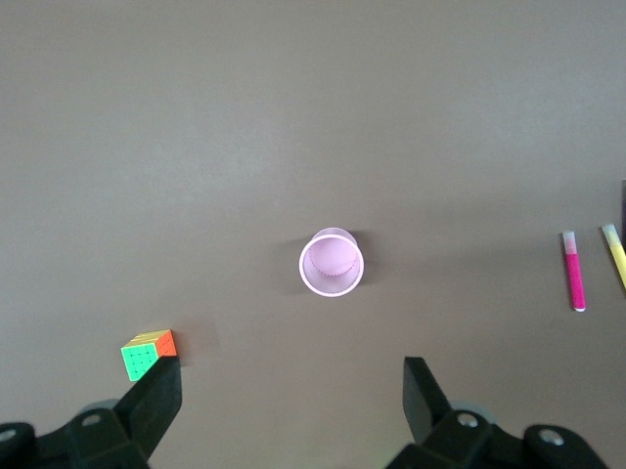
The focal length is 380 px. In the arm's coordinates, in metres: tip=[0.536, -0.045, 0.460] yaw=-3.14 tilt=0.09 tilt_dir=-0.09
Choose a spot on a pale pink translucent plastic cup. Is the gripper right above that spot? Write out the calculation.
Pale pink translucent plastic cup: at (331, 259)
Where the gripper would land: (335, 255)
Offset right in the picture ≈ -0.008 m
Offset up in the picture ≈ -0.008 m
Picture right, in the arm's axes = (cos(yaw), sin(yaw)) = (cos(-3.14), sin(-3.14)) = (-1.000, -0.002)
Picture up, in the arm's axes = (-sin(yaw), cos(yaw)) = (0.002, -1.000)
Move = offset right · picture right + offset up · picture up = -0.008 · (-1.000, -0.002) + (-0.008) · (0.002, -1.000) = (0.008, 0.008) m
Goal = tip + move = (0.536, -0.045) + (0.008, 0.008) = (0.544, -0.037) m
Length of the move = √(0.008² + 0.008²) = 0.011 m
Lined up (within 0.02 m)? 0.011 < 0.02, so yes
